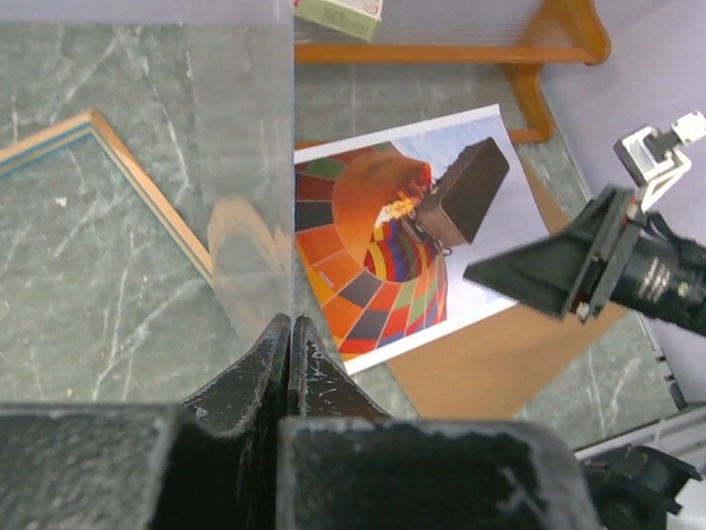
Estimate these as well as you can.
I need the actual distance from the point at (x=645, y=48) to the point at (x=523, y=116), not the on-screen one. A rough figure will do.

~7 inches

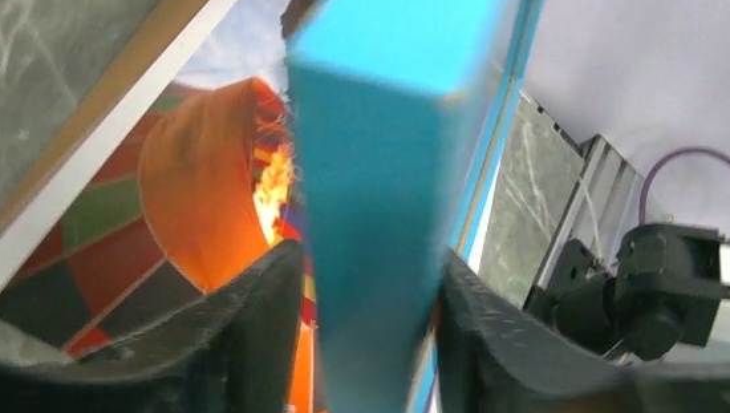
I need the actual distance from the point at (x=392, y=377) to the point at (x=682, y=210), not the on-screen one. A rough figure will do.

~27 inches

